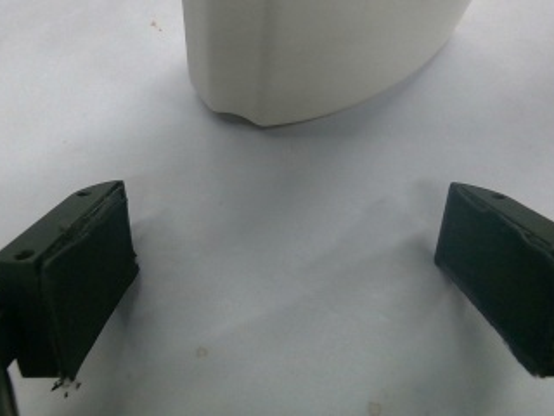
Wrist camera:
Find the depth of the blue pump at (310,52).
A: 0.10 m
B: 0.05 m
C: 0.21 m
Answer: A: 0.10 m
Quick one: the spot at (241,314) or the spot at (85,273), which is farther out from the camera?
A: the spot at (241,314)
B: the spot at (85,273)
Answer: A: the spot at (241,314)
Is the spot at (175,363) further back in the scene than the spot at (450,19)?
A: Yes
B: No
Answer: B: No
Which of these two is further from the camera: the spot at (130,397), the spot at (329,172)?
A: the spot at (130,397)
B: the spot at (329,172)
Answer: B: the spot at (329,172)
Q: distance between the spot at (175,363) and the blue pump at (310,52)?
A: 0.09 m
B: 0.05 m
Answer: A: 0.09 m
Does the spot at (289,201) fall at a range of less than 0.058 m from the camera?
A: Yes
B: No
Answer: B: No
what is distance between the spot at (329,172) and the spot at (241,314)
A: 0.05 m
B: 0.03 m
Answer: A: 0.05 m
